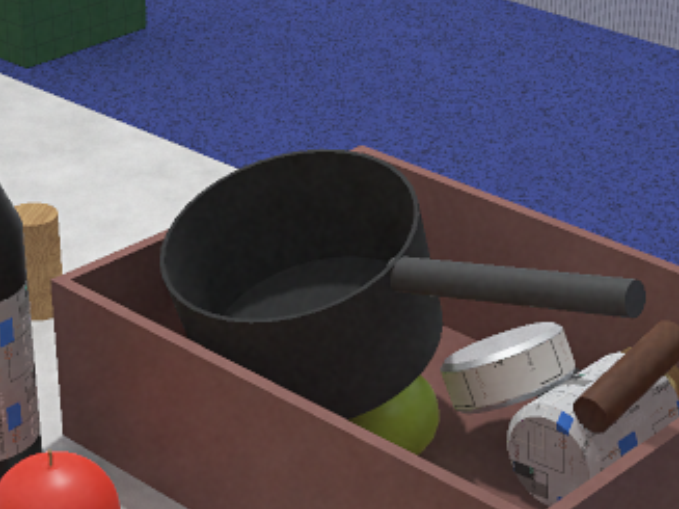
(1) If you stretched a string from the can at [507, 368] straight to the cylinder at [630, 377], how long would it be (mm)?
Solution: about 82 mm
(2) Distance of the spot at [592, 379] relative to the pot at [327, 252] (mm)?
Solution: about 221 mm
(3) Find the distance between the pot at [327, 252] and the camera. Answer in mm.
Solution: about 1262 mm
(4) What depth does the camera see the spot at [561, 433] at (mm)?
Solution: about 1111 mm
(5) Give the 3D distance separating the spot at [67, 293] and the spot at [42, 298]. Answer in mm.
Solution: about 202 mm
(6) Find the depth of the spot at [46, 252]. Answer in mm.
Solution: about 1346 mm
